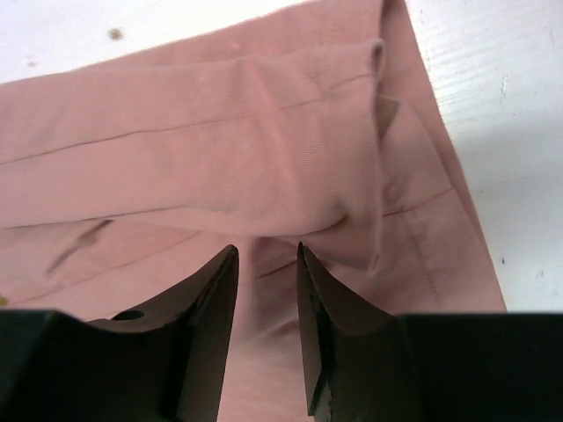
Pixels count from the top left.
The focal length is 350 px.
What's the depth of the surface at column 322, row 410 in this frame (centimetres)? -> ~7.7 cm
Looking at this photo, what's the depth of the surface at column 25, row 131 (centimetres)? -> ~18.1 cm
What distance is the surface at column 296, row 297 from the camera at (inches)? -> ~6.8 in
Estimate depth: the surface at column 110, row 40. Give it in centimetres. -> ~17.7 cm
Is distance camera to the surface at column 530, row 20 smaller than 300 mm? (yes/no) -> yes
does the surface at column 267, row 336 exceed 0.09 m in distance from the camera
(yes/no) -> yes
